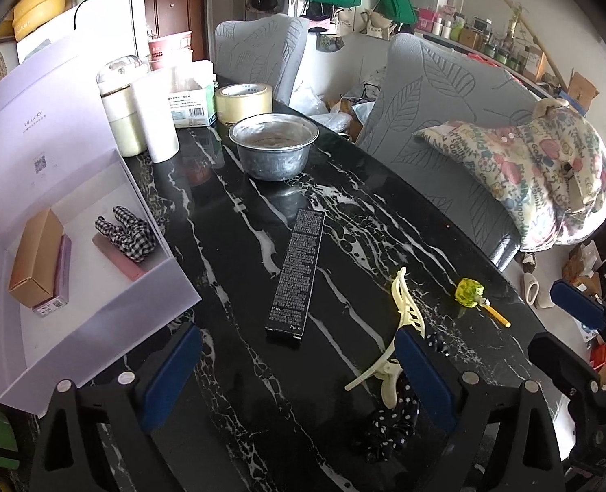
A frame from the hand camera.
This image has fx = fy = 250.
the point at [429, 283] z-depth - 210 mm.
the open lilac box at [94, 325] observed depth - 112 mm.
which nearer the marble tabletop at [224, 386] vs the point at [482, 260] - The marble tabletop at [224, 386].
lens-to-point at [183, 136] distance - 352 mm.
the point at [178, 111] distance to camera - 344 mm.
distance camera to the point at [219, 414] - 133 mm.
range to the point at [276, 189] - 273 mm.
